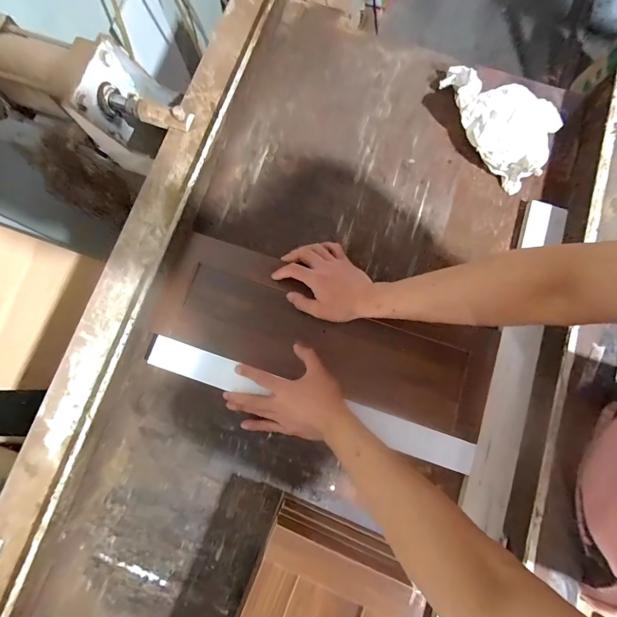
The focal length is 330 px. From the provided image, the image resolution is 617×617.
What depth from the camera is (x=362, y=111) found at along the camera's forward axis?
1.997ft

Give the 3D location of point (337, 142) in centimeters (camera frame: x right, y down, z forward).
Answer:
(5.3, -30.4, 59.8)

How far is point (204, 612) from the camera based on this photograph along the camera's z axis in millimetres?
461

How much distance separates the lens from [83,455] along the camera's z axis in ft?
1.493

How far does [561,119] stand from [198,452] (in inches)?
32.53

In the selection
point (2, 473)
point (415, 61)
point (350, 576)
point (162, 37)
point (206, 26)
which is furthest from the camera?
point (206, 26)

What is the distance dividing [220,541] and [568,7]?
2753mm

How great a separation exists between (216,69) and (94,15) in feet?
1.568

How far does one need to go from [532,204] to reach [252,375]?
55.5cm

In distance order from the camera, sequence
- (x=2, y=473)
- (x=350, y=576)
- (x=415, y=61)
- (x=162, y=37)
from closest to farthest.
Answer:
(x=350, y=576)
(x=2, y=473)
(x=415, y=61)
(x=162, y=37)

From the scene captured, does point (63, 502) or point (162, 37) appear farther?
point (162, 37)

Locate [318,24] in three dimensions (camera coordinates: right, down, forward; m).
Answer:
(0.019, -0.531, 0.611)

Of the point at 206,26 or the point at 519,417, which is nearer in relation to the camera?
the point at 519,417

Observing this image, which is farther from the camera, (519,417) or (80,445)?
(519,417)

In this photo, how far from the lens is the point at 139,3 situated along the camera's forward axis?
842 millimetres

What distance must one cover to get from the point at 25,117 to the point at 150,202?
0.339 metres

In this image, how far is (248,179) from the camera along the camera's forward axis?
57.1 centimetres

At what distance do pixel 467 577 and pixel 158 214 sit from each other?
58.1 cm

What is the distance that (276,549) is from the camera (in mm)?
381

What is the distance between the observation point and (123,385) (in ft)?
1.682

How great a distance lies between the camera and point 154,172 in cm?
53.7

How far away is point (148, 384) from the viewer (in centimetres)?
51.3

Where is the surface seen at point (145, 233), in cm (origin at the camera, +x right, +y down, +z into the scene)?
(-25.9, -12.0, 51.9)
